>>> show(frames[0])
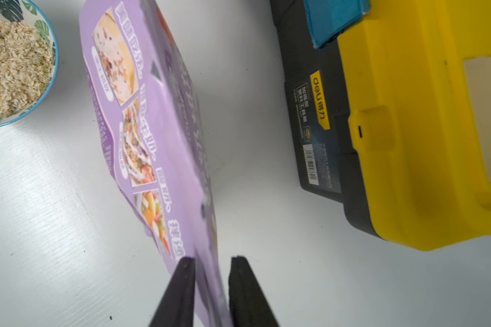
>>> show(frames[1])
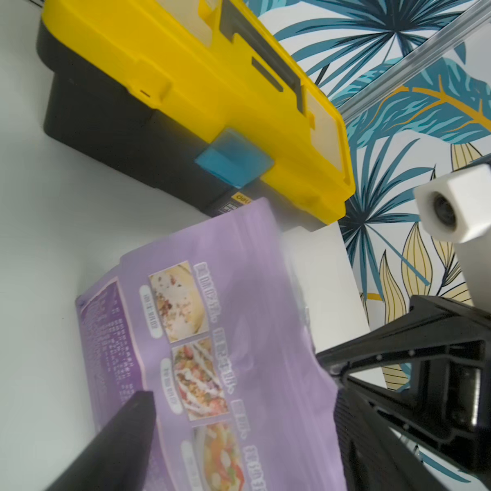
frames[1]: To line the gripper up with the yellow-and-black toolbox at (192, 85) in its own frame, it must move 9.6 centimeters up.
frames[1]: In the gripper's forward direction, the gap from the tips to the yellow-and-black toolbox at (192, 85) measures 19.9 centimeters.
